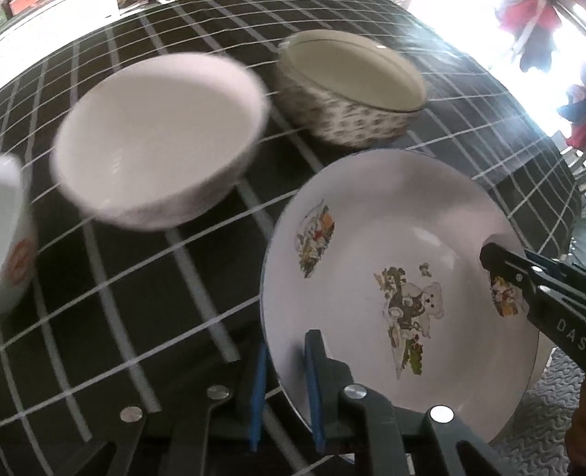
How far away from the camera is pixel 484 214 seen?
15.7 centimetres

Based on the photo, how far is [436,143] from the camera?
22.0cm

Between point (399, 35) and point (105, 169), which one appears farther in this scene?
point (399, 35)

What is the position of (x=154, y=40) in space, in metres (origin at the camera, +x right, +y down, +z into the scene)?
(-0.151, -0.227, 0.235)

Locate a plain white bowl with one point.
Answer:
(160, 138)

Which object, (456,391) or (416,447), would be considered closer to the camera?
(416,447)

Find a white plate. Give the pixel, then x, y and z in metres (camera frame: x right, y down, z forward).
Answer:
(374,240), at (0.048, 0.001, 0.163)

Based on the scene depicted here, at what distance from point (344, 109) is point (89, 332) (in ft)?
0.591

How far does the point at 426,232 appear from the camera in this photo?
0.171m

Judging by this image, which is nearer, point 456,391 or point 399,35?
point 456,391

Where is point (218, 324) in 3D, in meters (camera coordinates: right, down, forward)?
(-0.037, 0.043, 0.134)

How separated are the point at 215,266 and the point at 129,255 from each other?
0.051 meters

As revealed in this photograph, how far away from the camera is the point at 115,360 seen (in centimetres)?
11.6

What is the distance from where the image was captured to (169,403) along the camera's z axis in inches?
4.47

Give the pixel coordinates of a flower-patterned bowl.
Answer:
(350, 87)

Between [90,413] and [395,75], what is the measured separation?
27.3cm

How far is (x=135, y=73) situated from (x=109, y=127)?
0.113 ft

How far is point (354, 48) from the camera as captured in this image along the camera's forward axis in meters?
0.166

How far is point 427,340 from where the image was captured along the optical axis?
0.479 ft

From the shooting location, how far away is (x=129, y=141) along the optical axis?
5.47 inches
